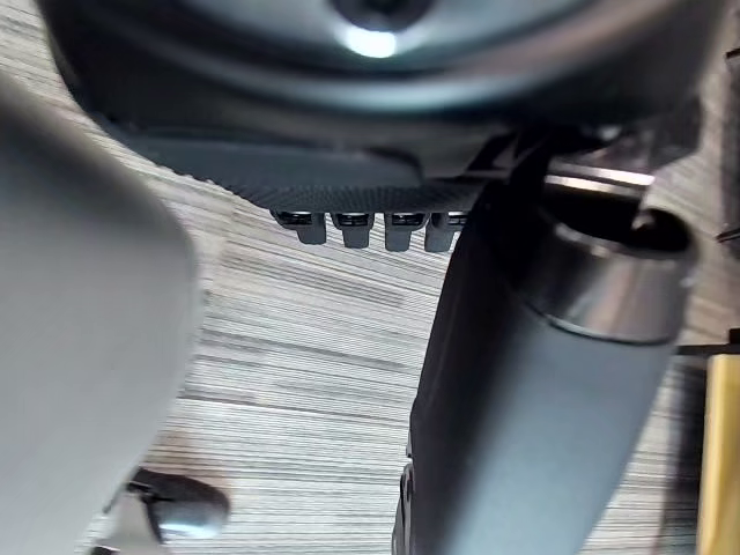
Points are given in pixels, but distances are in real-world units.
Next, the distance between the spot at pixel column 324, row 423 and the spot at pixel column 252, row 245.
About 30.2 cm
Between the spot at pixel column 59, row 369 and the spot at pixel column 252, row 245, which is at greater depth?
The spot at pixel column 252, row 245
Could you estimate how far the spot at pixel column 217, row 108 is from the camera?
About 4.6 cm
Is the spot at pixel column 41, row 380 more distant from the camera than 20 cm?
No
How far is the spot at pixel column 324, row 423 from where the picture was taken?
About 55.4 cm
Please compute the straight-line distance between the spot at pixel column 59, row 369 and the spot at pixel column 319, row 61.
About 11.5 cm
What depth does the camera see the spot at pixel column 319, row 61 at?
About 3.9 cm
Kindly provide the distance between the spot at pixel column 41, row 380 and the spot at pixel column 259, row 132.
About 10.0 cm
